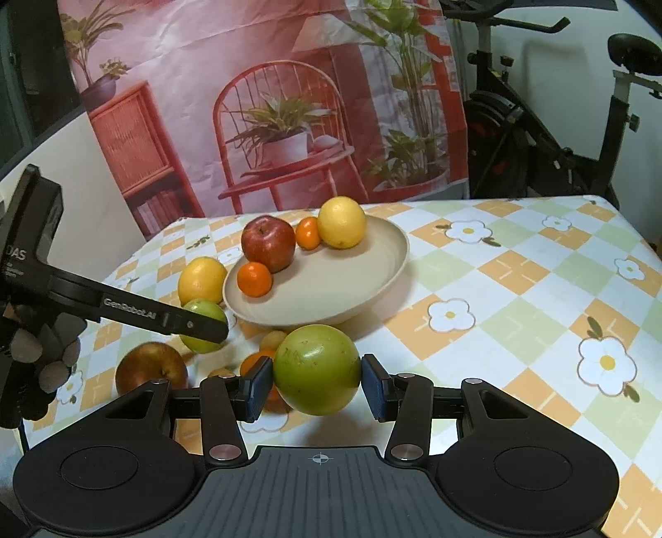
width across the orange @ (253, 277): 3.7 centimetres
distance from camera to the round green fruit @ (315, 363): 12.5 centimetres
the plate @ (327, 284) → the round green fruit @ (315, 363) length: 19.0 centimetres
the apple @ (267, 238) breadth: 6.4 centimetres
the round green fruit @ (315, 363) aperture needed: 3.8 centimetres
camera depth of the apple @ (267, 238): 32.0 centimetres
